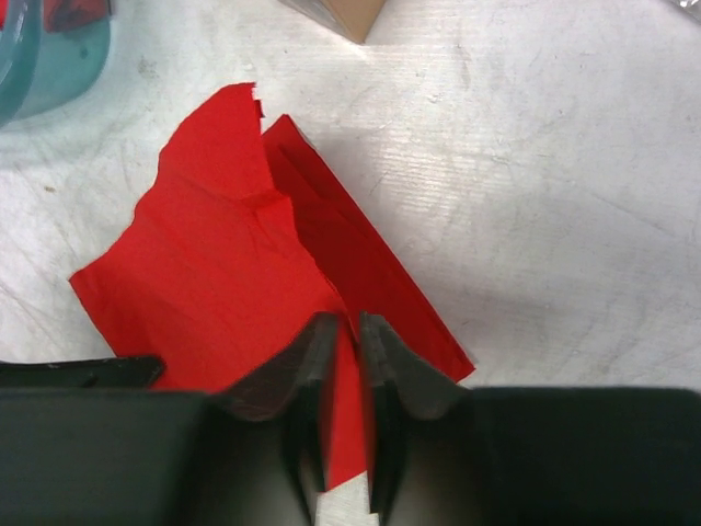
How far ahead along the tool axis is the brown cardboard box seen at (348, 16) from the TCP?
163 millimetres.
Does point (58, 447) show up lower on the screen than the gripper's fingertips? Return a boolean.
True.
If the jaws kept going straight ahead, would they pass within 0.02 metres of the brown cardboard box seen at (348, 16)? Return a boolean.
False
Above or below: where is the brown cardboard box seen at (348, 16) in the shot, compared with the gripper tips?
Above.
